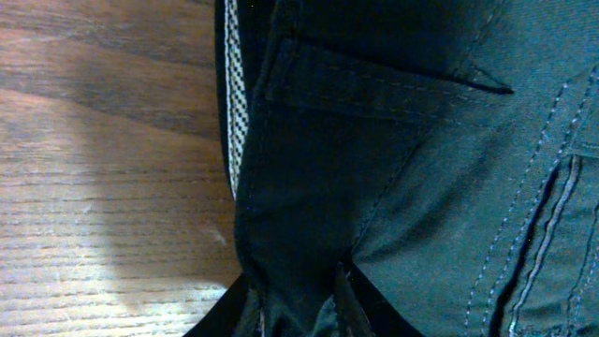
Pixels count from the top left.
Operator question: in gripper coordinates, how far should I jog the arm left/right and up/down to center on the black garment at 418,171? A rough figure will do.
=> Right by 0.04 metres, up by 0.03 metres.
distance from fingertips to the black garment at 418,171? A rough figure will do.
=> Approx. 0.05 metres.
